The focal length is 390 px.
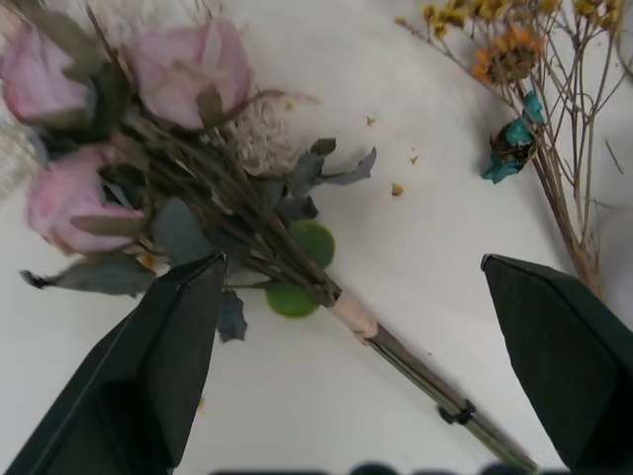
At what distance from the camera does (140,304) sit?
7.4cm

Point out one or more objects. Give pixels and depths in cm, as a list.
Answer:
- wrapped stems [351,314]: 19.4 cm

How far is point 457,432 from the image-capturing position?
201mm

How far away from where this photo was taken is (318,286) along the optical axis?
18.1 cm

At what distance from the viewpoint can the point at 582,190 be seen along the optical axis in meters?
0.222

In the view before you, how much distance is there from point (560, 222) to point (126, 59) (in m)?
0.222

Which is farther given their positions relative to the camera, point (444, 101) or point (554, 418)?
point (444, 101)

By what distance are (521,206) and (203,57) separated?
17.9 centimetres

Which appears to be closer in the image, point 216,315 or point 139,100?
point 216,315

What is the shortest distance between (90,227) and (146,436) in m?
0.098

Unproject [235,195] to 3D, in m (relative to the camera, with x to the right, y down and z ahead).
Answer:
(-0.032, -0.017, 0.154)

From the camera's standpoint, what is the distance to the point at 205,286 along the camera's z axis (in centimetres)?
8.9

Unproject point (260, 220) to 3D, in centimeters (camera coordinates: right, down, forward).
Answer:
(-2.4, -0.8, 16.5)

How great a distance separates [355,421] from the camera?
193 millimetres

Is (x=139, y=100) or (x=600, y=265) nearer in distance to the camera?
(x=139, y=100)

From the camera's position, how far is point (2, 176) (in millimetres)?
174

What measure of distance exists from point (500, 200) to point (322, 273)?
0.111 meters

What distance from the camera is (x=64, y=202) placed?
138 millimetres
